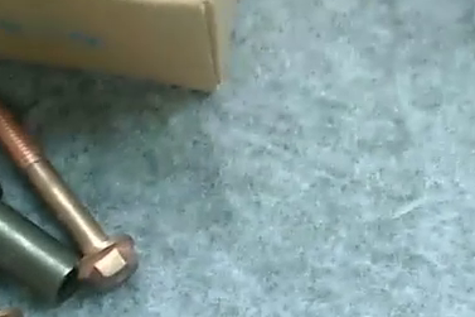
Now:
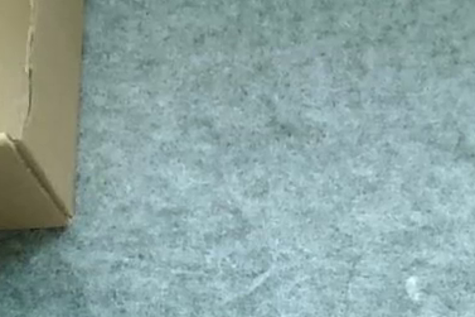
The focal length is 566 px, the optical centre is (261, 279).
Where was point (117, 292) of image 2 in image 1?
[255, 181]
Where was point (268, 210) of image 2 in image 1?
[434, 128]
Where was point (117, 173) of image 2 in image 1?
[277, 40]
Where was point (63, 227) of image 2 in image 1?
[209, 93]
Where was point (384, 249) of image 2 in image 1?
out of view
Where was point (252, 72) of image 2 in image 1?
out of view
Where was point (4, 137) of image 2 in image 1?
out of view
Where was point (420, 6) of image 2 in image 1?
out of view
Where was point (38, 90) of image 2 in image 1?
out of view
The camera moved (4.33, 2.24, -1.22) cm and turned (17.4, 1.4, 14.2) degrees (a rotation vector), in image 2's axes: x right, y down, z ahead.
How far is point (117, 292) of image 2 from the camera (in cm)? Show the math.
Match in image 1: (255, 181)
Lens distortion: small
Without the rotation = (255, 181) rotated by (-17.4, -1.4, -14.2) degrees = (239, 359)
Disparity in x = 239 − 117 = 122 px
Pixels from centre = 239 − 261 = -22 px
Depth = (focal length × move right − pixels from centre × move ahead) / disparity = (566 × 4.33 − (-22) × (-1.22)) / 122 = (2450.78 − 26.84) / 122 = 2423.94 / 122 = 19.9 cm
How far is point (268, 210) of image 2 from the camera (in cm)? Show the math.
Match in image 1: (434, 128)
Lens distortion: small
Without the rotation = (434, 128) rotated by (-17.4, -1.4, -14.2) degrees = (393, 268)
Disparity in x = 393 − 268 = 125 px
Pixels from centre = 393 − 261 = 132 px
Depth = (focal length × move right − pixels from centre × move ahead) / disparity = (566 × 4.33 − 132 × (-1.22)) / 125 = (2450.78 − (-161.04)) / 125 = 2611.82 / 125 = 20.9 cm
